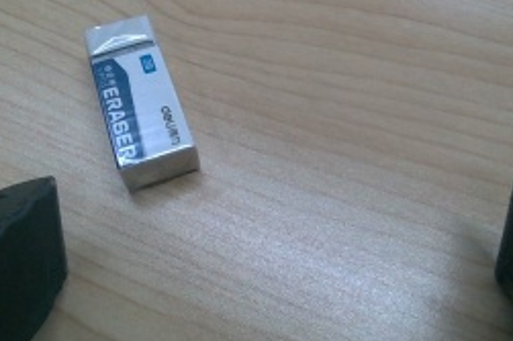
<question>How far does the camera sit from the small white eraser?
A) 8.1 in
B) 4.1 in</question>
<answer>B</answer>
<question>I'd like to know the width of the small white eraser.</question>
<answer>0.7 in</answer>
